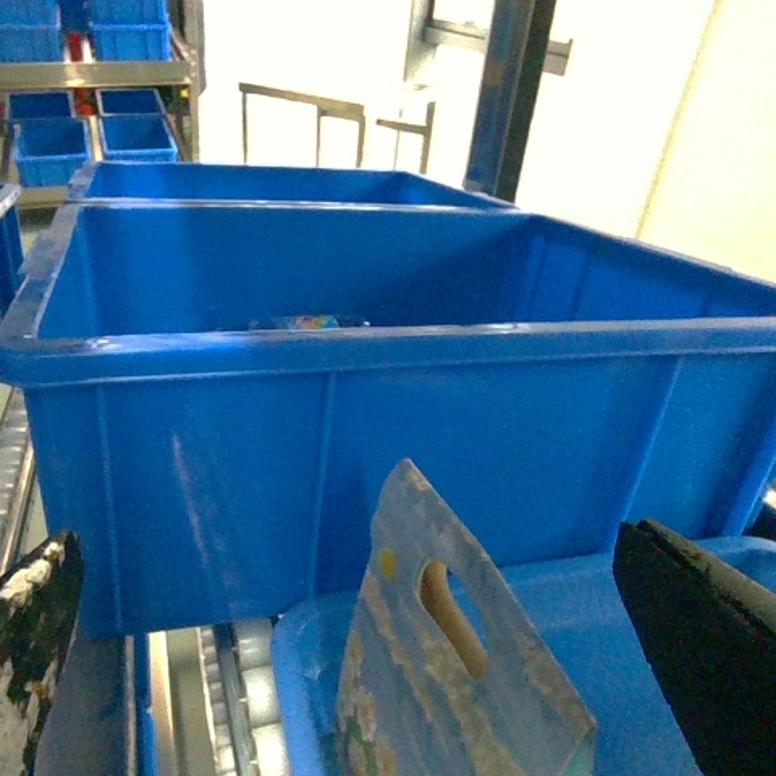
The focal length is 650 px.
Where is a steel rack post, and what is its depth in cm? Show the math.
Location: (503, 97)
Endpoints: (480, 91), (536, 101)
Size in pixels = sqrt((536 - 480)**2 + (101 - 91)**2) = 57 px
True size ~ 6.8 cm
Depth = focal length * true size / size in pixels = 650 * 6.8 / 57 = 77.5 cm
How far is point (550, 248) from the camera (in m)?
0.650
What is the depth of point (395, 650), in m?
0.234
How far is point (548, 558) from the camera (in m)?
0.390
